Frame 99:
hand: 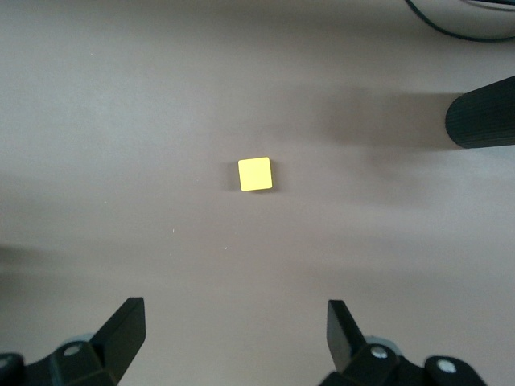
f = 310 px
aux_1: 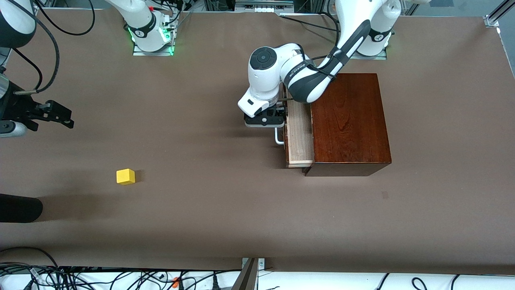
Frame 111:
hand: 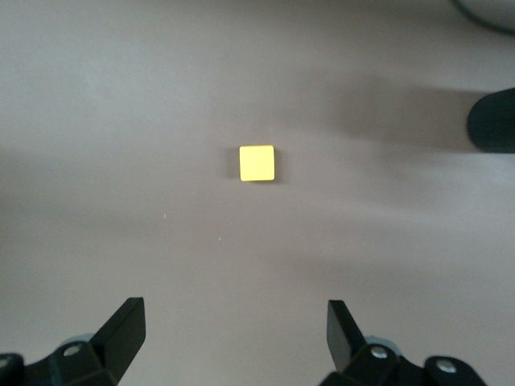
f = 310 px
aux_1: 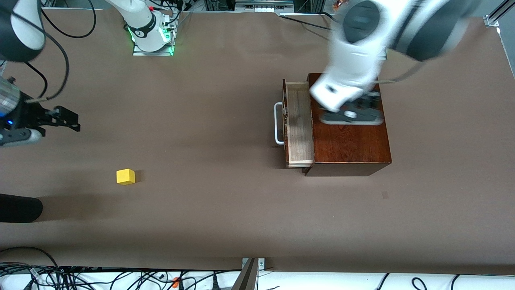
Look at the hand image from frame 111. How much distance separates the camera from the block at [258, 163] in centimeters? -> 45.1 centimeters.
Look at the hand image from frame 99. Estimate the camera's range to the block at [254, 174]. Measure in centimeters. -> 49.3 centimeters.
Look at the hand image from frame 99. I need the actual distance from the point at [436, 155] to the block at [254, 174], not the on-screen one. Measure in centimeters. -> 32.0 centimeters.
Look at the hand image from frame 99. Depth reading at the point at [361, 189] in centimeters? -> 54.4 centimeters.
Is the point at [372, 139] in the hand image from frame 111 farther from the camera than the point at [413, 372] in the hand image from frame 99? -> Yep.
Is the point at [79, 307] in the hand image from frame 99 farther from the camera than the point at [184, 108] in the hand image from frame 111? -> Yep.
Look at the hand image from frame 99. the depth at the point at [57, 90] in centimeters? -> 53.2 centimeters.
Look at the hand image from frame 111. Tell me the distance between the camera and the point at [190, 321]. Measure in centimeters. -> 54.5 centimeters.
